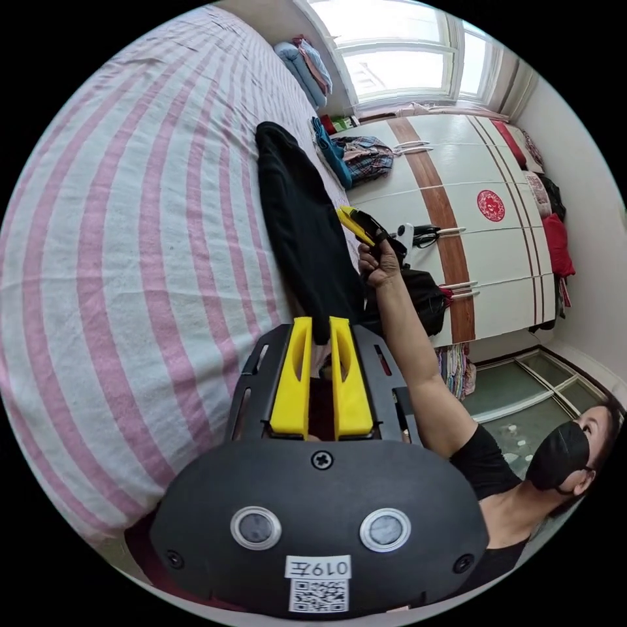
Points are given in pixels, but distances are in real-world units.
Prompt: The spot at (374, 394) to the spot at (274, 300), how far?
Response: ~5.8 inches.

Prompt: How much further from the lens than the spot at (175, 352) is the spot at (362, 155)?
Response: ~45.6 inches.

Prompt: Is the distance from the camera to the spot at (374, 394) smaller than the distance from the camera to the spot at (421, 177)? (yes/no)
Response: Yes.

Prompt: Which one is less deep in the scene, the spot at (274, 300) or the spot at (356, 409)?
Response: The spot at (356, 409).

Prompt: Checking: how far is the spot at (453, 223) from my camera right now?
Response: ~50.3 inches.

Prompt: Between the spot at (453, 223) and the spot at (356, 409), how far is it?
Response: ~77.4 inches.

